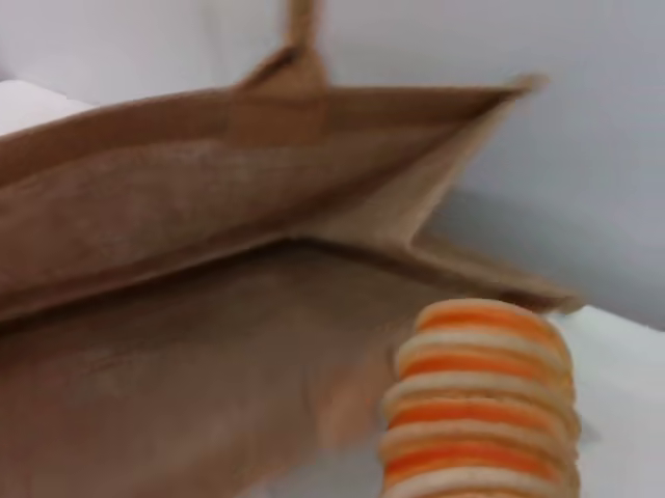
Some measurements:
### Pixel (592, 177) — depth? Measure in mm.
Approximately 389 mm

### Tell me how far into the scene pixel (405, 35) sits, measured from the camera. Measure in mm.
Approximately 404 mm

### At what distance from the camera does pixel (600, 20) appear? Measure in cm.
Approximately 33.6 cm

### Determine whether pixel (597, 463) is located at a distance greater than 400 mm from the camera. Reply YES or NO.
NO

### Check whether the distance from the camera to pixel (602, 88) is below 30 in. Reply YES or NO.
YES

